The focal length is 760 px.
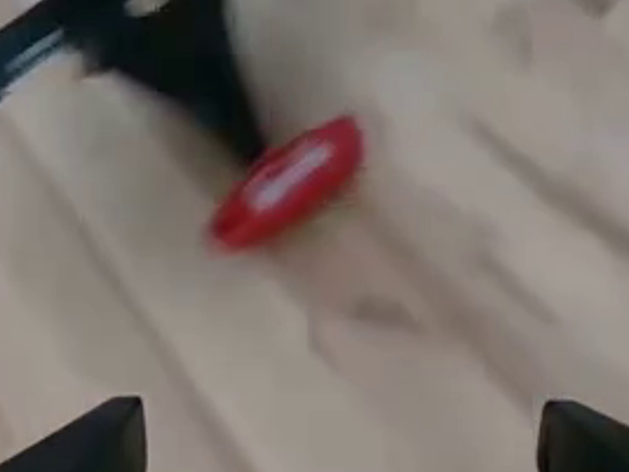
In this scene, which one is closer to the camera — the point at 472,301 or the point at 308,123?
the point at 472,301

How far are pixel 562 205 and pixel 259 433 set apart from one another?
0.144 m

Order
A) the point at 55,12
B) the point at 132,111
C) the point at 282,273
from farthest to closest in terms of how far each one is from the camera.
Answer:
the point at 132,111 → the point at 282,273 → the point at 55,12

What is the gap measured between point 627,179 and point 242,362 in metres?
0.163

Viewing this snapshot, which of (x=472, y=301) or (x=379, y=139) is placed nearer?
(x=472, y=301)

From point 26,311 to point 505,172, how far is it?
0.210 meters

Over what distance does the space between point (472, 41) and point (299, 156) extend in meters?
0.094

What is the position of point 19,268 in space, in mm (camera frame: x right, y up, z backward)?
(-132, -15, -333)

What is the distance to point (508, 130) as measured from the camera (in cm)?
31.3

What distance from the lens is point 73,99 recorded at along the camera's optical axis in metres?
0.363

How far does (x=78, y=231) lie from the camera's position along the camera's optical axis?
1.098 feet

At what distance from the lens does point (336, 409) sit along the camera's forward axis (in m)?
0.282

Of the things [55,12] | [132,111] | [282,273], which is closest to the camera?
[55,12]

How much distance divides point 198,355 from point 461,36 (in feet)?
0.574

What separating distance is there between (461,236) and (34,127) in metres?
0.208

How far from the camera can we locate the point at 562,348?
0.275 m

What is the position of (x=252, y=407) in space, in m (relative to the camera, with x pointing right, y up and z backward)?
(-0.024, -0.066, -0.288)

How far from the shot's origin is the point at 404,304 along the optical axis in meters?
0.293

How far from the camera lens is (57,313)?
321mm

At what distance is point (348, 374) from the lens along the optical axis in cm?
28.7

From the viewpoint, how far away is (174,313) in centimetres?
31.0

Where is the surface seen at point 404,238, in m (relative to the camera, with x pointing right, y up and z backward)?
(0.035, -0.001, -0.303)

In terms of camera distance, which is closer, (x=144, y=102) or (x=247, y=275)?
(x=247, y=275)
